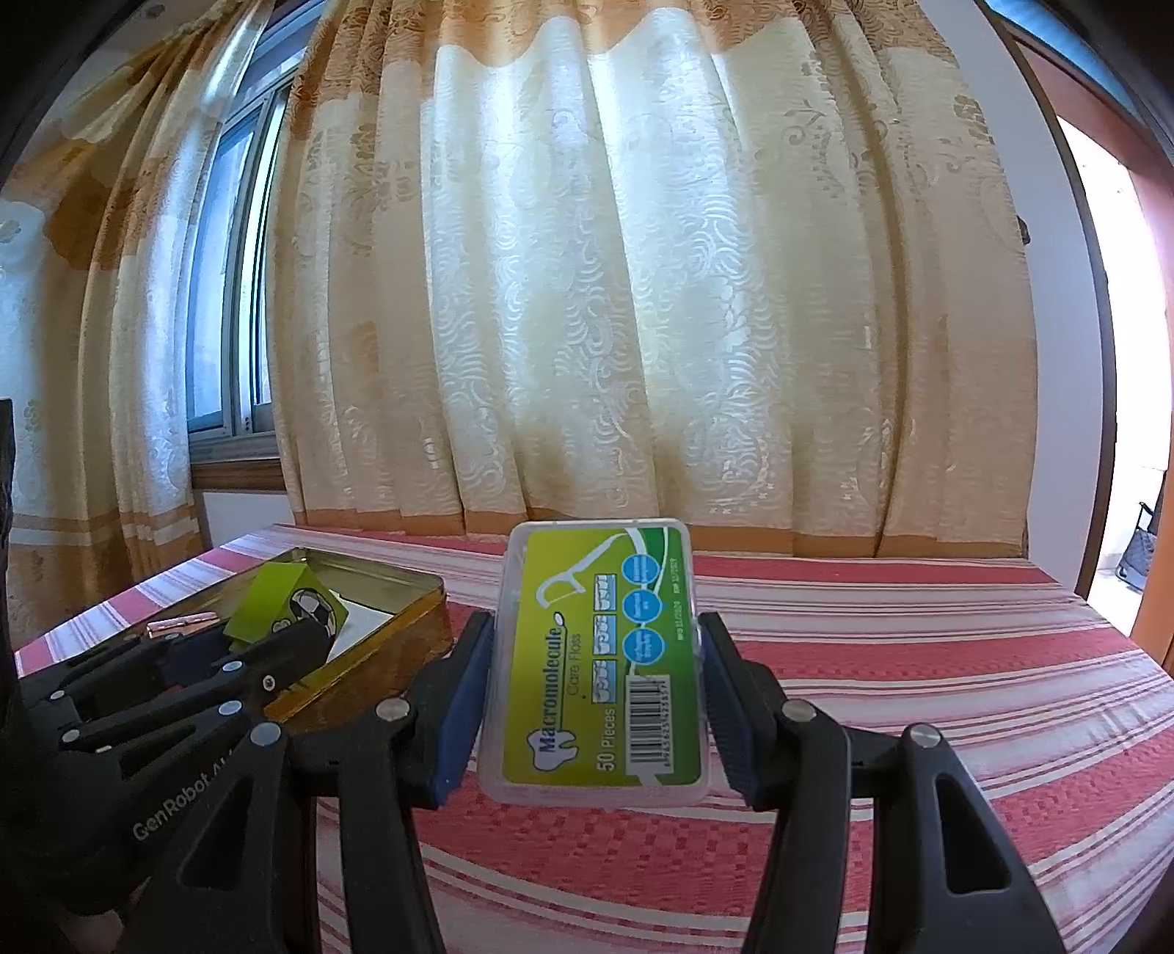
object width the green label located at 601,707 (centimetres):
4
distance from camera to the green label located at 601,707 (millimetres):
92
